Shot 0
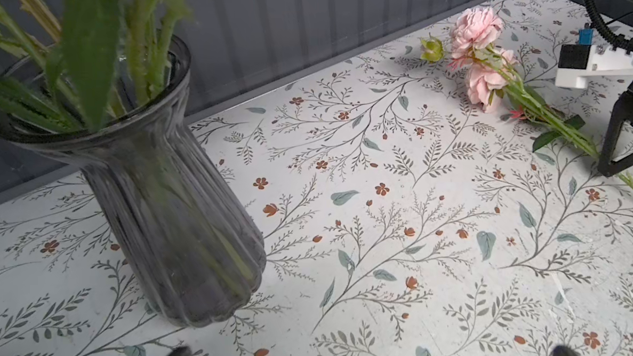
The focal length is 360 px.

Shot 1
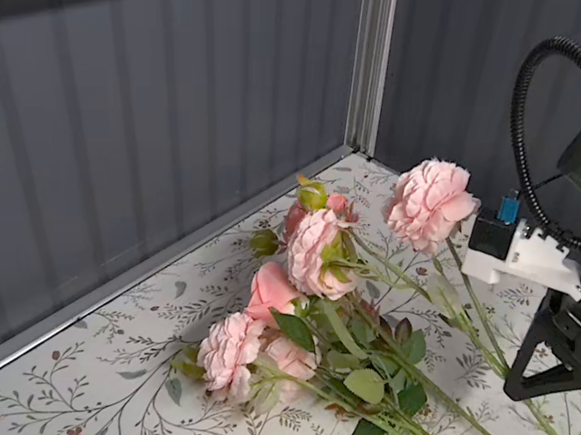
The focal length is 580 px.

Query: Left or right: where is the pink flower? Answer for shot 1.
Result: right
